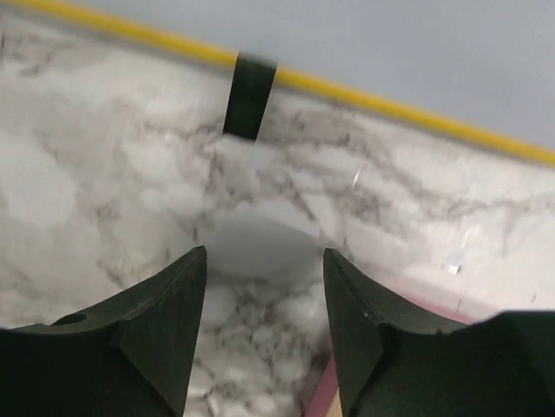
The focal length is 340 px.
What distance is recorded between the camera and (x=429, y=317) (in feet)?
0.246

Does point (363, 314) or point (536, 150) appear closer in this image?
point (363, 314)

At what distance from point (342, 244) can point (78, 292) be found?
122 millimetres

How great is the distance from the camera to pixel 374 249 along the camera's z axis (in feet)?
0.523

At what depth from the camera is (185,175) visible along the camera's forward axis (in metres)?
0.148

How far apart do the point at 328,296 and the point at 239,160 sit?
68mm

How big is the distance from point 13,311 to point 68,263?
1.32 inches

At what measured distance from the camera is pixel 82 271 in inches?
5.96

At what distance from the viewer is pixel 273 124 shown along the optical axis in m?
0.148

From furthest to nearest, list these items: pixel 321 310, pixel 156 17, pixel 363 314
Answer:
pixel 321 310
pixel 156 17
pixel 363 314

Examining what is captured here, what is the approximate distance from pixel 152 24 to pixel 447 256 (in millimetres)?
166

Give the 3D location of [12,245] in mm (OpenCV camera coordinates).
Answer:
(-115, 16, 148)

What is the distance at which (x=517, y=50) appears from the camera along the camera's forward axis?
0.150 m

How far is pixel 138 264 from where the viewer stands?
6.01 inches

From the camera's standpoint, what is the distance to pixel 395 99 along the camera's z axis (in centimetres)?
15.0

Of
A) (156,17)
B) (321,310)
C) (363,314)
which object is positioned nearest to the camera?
(363,314)

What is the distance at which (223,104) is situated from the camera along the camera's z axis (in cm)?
14.5

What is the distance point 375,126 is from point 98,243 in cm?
13.3

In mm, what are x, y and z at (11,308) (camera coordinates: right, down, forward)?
(-119, 45, 152)

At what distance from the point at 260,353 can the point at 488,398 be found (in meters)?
0.138

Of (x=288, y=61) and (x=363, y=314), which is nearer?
(x=363, y=314)

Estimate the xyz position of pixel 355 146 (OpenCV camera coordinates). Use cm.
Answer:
(3.5, -2.7, 15.2)
